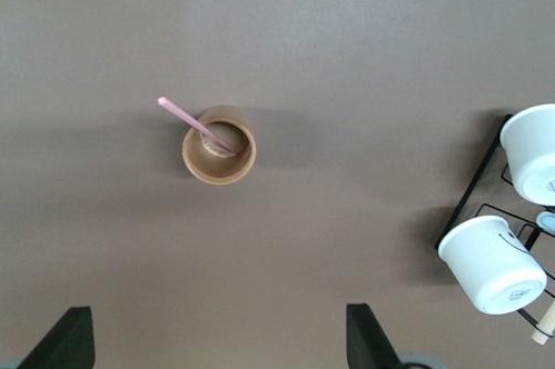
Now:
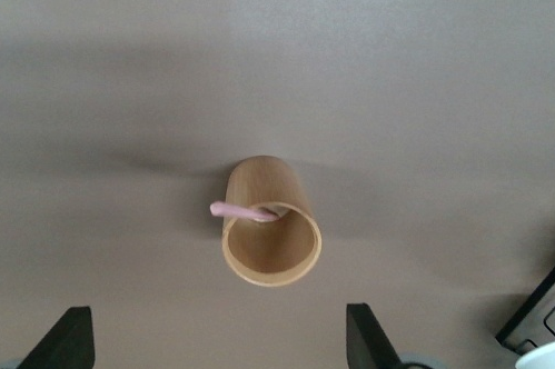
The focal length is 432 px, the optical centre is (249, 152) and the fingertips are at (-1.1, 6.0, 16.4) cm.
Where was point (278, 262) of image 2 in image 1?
[229, 170]
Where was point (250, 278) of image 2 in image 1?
[207, 179]
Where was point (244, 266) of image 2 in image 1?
[202, 173]
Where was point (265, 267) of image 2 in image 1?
[219, 174]
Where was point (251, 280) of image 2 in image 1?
[208, 180]
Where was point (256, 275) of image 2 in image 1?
[212, 178]
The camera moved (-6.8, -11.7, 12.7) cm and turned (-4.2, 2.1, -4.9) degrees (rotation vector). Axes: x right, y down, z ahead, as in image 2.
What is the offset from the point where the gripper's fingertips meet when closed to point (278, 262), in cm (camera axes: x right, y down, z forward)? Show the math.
Match in image 1: (229, 170)
Lens distortion: small
Without the rotation = (229, 170) rotated by (4.2, -2.1, 4.9) degrees = (213, 136)
Disparity in y = 136 - 262 = -126 px
Pixels from centre = 136 - 152 = -16 px
Depth = (focal length · move down - pixels from centre · move ahead) / disparity = (432 · (-11.7) - (-16) · 12.7) / (-126) = (-5054.4 - (-203.2)) / (-126) = -4851.2 / (-126) = 38.5 cm
Right of the camera = (x - centre x) · depth / focal length = (278 - 249) · 38.5 / 432 = 2.6 cm
Down from the camera = (y - centre y) · depth / focal length = (262 - 152) · 38.5 / 432 = 9.8 cm
Offset = (right, down, depth) - fingertips = (2.6, 9.8, 38.5) - (-1.1, 6.0, 16.4) = (3.7, 3.8, 22.1) cm
Between the fingers? no
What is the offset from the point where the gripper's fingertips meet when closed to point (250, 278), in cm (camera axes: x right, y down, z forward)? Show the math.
Match in image 1: (207, 179)
Lens distortion: small
Without the rotation = (207, 179) rotated by (4.2, -2.1, 4.9) degrees = (190, 143)
Disparity in y = 143 - 278 = -135 px
Pixels from centre = 143 - 152 = -9 px
Depth = (focal length · move down - pixels from centre · move ahead) / disparity = (432 · (-11.7) - (-9) · 12.7) / (-135) = (-5054.4 - (-114.3)) / (-135) = -4940.1 / (-135) = 36.6 cm
Right of the camera = (x - centre x) · depth / focal length = (250 - 249) · 36.6 / 432 = 0.1 cm
Down from the camera = (y - centre y) · depth / focal length = (278 - 152) · 36.6 / 432 = 10.7 cm
Offset = (right, down, depth) - fingertips = (0.1, 10.7, 36.6) - (-1.1, 6.0, 16.4) = (1.2, 4.7, 20.2) cm
Between the fingers? no
